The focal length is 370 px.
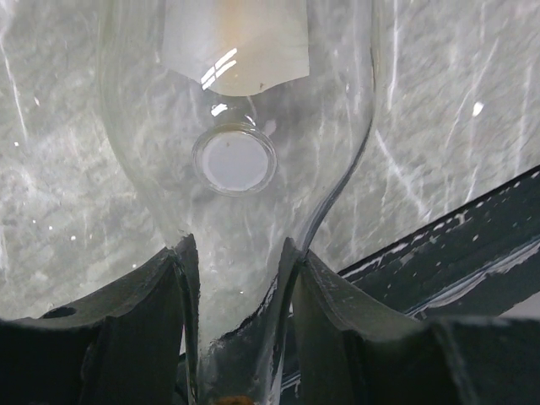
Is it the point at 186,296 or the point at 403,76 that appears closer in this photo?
the point at 186,296

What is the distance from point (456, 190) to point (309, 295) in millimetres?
260

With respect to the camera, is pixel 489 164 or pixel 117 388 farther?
pixel 489 164

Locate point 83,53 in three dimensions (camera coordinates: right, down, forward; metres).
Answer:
(-0.116, -0.092, 0.221)

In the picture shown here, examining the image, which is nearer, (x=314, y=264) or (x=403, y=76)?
(x=314, y=264)

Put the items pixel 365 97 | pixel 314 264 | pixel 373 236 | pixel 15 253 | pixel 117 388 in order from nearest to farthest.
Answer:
pixel 117 388 < pixel 314 264 < pixel 15 253 < pixel 365 97 < pixel 373 236

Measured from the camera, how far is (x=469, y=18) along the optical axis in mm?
284

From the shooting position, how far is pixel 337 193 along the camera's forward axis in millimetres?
284

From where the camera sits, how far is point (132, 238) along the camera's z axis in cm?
25.1

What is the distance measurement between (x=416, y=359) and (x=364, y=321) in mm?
28

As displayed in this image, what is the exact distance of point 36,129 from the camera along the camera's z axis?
0.222 meters

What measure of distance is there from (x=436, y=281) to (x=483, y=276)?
0.158ft

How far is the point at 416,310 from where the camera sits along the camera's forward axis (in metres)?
0.322

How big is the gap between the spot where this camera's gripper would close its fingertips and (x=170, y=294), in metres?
0.047

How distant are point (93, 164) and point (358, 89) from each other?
0.193 meters

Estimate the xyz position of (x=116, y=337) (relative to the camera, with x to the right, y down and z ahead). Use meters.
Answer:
(-0.028, 0.025, 0.066)

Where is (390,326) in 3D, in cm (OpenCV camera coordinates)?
(2.2, 2.2, 6.6)

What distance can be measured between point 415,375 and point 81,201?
24.2cm

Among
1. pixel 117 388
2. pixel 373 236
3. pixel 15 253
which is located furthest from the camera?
pixel 373 236

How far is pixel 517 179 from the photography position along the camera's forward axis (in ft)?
1.079

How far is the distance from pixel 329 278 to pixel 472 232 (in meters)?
0.276

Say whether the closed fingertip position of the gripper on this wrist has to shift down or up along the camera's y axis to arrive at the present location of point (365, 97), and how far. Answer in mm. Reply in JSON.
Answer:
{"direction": "up", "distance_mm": 97}

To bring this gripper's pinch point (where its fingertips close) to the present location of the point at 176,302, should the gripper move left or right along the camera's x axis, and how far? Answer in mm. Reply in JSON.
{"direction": "left", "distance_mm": 19}

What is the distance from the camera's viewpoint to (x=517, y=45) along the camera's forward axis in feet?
0.984

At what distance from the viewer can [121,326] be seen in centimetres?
6.9

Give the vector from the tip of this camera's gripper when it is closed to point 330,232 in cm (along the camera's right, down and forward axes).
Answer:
(5.8, 0.5, 14.0)

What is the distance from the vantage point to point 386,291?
12.29 inches
